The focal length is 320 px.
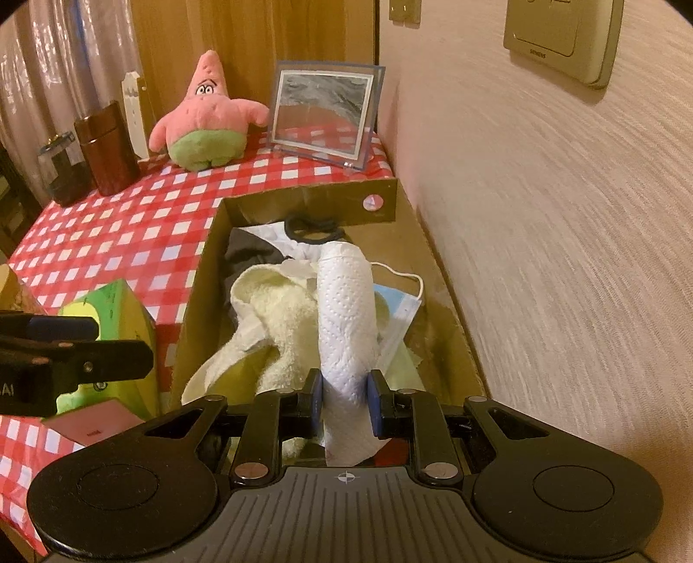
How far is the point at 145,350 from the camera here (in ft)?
0.416

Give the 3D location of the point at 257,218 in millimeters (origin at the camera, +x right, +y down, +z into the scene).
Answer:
(-108, -98, 373)

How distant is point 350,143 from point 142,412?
1.490 feet

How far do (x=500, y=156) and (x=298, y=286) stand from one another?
0.158 metres

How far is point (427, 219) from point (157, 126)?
20.92 inches

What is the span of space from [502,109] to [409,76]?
253 millimetres

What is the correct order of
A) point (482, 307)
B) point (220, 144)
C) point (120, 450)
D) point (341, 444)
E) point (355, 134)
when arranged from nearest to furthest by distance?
point (120, 450) → point (341, 444) → point (482, 307) → point (355, 134) → point (220, 144)

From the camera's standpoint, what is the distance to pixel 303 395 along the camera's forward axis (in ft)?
0.325

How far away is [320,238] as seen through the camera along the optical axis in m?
0.355

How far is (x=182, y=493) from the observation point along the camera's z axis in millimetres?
45

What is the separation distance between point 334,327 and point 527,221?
11.6cm

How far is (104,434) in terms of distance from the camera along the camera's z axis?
203mm

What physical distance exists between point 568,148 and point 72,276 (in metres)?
0.601

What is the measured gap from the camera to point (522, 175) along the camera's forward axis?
5.88 inches

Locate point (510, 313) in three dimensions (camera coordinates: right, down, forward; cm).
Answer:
(9.9, 0.8, 17.8)

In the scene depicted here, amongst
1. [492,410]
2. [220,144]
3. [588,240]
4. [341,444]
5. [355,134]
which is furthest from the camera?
[220,144]

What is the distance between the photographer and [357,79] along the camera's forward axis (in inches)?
15.95

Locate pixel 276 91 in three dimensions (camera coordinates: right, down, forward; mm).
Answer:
(-125, -371, 481)

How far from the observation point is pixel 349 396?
131 mm

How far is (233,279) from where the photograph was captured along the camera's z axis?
0.300 m

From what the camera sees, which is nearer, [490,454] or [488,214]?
[490,454]

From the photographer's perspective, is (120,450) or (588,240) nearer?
(120,450)

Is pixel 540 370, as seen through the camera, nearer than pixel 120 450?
No
